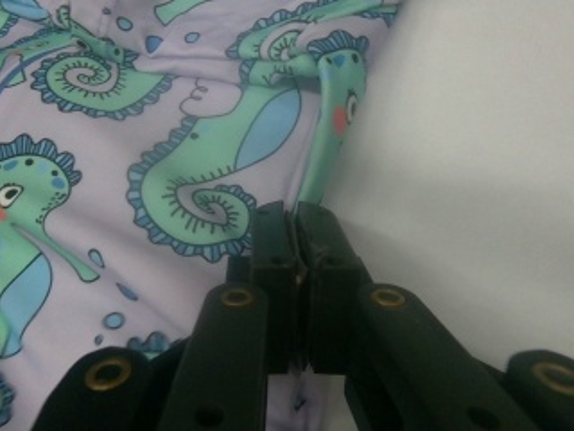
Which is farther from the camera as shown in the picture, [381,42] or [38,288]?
[381,42]

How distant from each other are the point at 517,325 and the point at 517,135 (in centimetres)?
6.0

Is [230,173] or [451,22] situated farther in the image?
[451,22]

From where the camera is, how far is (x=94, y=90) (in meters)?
0.143

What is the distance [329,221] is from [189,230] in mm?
40

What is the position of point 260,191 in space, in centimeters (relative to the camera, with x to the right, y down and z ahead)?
(-0.8, -0.7, 11.9)

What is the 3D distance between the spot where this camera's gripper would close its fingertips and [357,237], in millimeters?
26

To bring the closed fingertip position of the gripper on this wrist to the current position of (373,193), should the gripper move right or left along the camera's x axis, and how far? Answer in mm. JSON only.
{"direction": "right", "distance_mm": 29}

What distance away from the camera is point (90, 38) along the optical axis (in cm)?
15.7

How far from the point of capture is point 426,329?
65 mm

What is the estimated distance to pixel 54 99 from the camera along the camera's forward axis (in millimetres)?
137

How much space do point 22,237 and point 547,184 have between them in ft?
0.541

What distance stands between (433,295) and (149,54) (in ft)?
0.455

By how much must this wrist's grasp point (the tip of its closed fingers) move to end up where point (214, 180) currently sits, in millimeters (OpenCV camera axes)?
(-21, -18, 10)

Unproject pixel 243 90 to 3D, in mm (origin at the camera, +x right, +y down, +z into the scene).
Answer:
(-16, -45, 139)

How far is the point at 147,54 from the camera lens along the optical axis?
6.16 inches

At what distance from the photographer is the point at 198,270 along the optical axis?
0.339 feet

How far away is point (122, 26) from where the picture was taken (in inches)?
6.27

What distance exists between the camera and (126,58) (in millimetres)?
157

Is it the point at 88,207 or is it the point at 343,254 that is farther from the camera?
the point at 88,207

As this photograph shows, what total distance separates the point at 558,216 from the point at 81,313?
137 mm

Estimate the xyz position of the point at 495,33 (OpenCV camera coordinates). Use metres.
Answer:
(0.075, -0.066, 0.147)

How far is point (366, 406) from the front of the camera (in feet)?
0.232

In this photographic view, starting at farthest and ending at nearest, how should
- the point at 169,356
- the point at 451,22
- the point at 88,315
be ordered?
1. the point at 451,22
2. the point at 88,315
3. the point at 169,356

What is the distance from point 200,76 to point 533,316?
0.434 feet

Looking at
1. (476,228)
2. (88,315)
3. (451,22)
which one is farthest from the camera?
(451,22)

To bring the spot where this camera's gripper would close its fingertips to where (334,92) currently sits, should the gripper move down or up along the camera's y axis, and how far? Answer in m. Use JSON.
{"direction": "up", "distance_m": 0.041}
